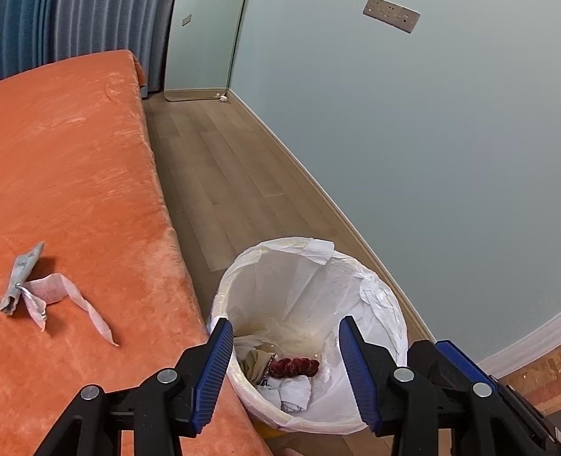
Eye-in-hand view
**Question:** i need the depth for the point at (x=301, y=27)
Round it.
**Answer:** 111 centimeters.

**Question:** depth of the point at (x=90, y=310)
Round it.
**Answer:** 22 centimeters.

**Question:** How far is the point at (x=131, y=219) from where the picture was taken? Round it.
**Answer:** 36 centimeters.

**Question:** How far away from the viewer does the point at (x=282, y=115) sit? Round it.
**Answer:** 140 centimeters.

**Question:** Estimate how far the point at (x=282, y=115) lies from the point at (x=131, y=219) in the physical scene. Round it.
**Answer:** 122 centimeters.

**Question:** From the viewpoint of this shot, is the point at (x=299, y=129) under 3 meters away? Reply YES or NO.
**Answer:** YES.

